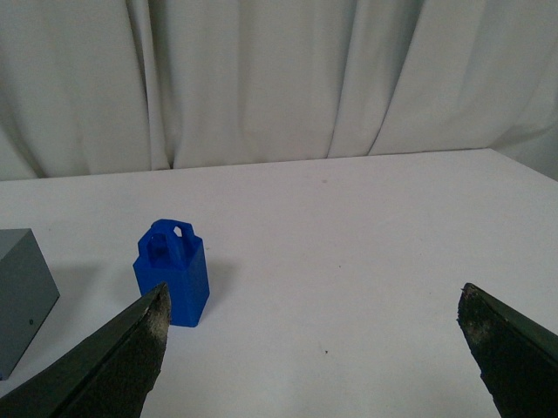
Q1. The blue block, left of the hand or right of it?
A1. Left.

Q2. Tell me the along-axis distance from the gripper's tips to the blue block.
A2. Approximately 6 inches.

